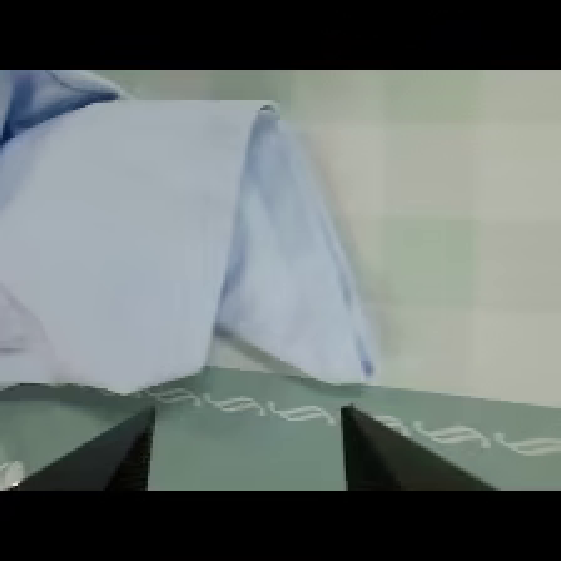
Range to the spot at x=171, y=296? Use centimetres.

approx. 29.2 centimetres

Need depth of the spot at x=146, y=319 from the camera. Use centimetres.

approx. 29.9 centimetres

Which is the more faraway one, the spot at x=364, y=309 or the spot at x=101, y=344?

the spot at x=101, y=344

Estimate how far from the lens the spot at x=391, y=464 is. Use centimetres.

approx. 15.0 centimetres

